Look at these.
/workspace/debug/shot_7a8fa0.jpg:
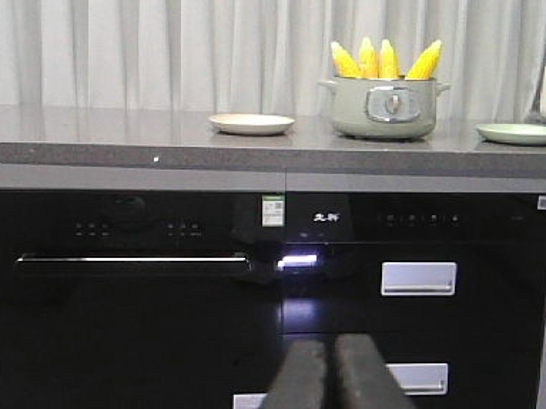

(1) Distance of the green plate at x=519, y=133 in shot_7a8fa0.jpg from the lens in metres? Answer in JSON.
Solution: {"value_m": 1.58}
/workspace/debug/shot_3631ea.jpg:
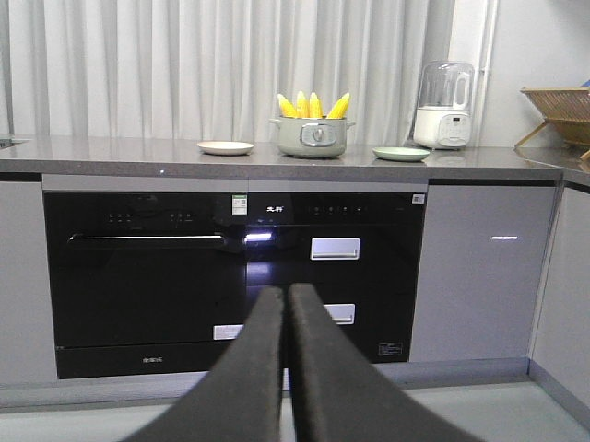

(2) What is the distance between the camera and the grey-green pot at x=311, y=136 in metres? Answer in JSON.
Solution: {"value_m": 1.53}
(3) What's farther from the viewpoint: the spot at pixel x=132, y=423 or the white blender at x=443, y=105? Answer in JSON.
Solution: {"value": "white blender at x=443, y=105"}
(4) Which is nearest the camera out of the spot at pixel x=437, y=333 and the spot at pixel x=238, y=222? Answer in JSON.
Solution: {"value": "spot at pixel x=238, y=222"}
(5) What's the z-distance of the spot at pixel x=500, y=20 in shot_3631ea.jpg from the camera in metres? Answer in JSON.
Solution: {"value_m": 2.02}
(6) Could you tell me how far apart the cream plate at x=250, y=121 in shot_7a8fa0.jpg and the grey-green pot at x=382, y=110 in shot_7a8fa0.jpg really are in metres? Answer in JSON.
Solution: {"value_m": 0.35}
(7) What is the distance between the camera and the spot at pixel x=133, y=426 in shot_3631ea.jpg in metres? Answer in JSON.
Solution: {"value_m": 1.44}
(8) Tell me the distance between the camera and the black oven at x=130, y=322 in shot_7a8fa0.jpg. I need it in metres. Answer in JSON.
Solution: {"value_m": 1.49}
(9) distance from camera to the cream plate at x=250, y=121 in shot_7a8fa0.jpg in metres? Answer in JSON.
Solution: {"value_m": 1.69}
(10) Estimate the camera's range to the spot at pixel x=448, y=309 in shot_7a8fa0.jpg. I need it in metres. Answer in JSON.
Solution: {"value_m": 1.53}
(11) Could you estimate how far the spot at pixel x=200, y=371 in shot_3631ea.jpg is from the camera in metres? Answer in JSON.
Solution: {"value_m": 1.52}
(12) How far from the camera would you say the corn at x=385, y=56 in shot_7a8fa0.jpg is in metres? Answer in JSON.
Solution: {"value_m": 1.67}
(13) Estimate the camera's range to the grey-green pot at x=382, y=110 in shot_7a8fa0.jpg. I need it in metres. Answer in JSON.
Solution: {"value_m": 1.49}
